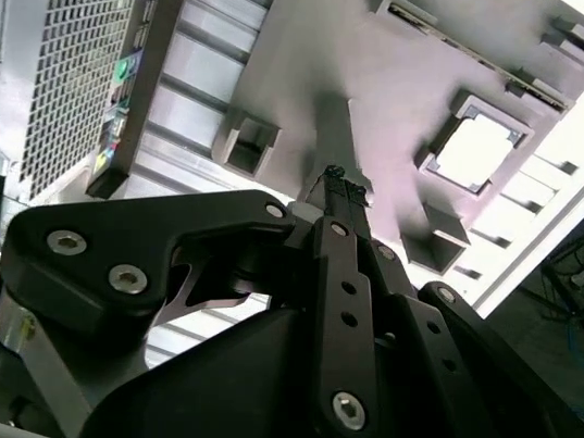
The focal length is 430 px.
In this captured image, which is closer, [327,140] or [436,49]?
[327,140]

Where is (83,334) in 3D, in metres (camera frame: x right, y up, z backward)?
(-0.034, -0.019, -0.070)

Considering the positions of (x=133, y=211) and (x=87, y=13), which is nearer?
(x=133, y=211)

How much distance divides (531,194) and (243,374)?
34.6 cm

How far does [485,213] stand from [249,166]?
0.201m

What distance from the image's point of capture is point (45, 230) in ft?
0.247

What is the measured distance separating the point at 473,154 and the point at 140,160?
25.7 cm

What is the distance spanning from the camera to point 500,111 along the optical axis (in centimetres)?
29.4

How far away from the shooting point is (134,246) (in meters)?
0.081

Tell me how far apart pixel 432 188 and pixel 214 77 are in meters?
0.186

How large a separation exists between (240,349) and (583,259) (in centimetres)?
146.6

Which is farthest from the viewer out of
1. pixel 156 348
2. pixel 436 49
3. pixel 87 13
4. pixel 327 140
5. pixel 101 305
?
pixel 156 348

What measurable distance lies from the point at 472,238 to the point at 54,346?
36.0cm

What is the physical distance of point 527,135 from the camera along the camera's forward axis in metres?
0.301

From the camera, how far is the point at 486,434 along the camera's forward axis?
0.069 m

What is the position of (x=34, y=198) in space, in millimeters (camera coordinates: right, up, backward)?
(-132, 11, -223)

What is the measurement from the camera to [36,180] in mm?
217

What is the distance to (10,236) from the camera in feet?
0.235

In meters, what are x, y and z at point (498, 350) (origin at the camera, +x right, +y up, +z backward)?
(0.050, -0.032, -0.101)

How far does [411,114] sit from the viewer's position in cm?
31.2

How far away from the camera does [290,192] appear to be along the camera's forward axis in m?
0.354

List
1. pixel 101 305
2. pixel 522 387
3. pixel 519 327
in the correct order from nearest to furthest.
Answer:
pixel 101 305
pixel 522 387
pixel 519 327

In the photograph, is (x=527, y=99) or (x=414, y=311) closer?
(x=414, y=311)
